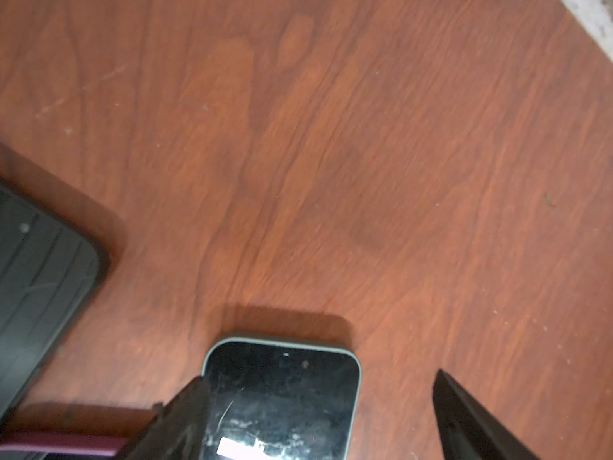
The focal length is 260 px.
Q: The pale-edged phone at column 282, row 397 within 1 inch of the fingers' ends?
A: No.
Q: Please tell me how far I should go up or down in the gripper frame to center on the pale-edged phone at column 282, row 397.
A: 32 mm down.
